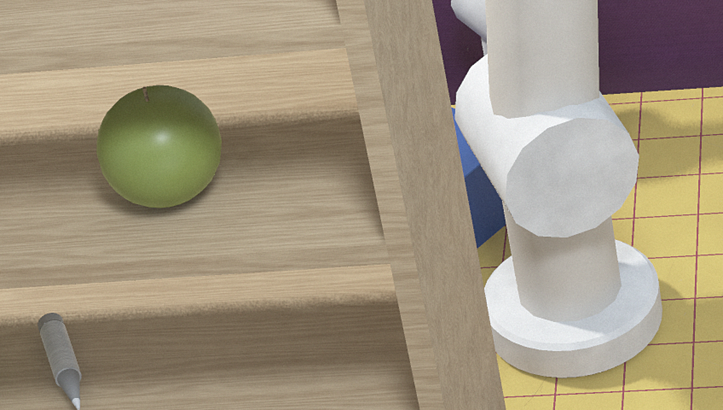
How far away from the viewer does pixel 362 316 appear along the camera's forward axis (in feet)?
7.01

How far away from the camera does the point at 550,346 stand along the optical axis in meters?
2.31

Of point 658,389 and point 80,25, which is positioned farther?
point 658,389

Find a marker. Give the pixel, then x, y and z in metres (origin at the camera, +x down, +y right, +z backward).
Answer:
(60,355), at (0.105, -0.210, -2.129)

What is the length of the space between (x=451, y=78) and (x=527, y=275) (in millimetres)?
397

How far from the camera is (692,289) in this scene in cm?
238.8

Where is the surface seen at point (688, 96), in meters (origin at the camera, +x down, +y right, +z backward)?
(-0.091, 0.277, -2.585)

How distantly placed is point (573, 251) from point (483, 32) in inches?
10.58

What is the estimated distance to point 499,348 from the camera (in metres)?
2.35

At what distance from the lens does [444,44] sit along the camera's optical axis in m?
2.65

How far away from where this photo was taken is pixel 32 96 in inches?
83.34

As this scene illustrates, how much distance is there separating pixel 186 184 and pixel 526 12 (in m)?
0.33

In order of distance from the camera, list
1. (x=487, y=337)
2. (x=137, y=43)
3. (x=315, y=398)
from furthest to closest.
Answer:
(x=487, y=337) > (x=315, y=398) > (x=137, y=43)

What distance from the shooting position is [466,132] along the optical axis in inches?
89.92

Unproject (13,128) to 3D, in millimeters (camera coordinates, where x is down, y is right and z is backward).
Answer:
(-52, -239, -2090)

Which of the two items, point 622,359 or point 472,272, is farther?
point 622,359

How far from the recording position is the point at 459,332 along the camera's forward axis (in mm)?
2096

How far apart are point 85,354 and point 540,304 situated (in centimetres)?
37.5
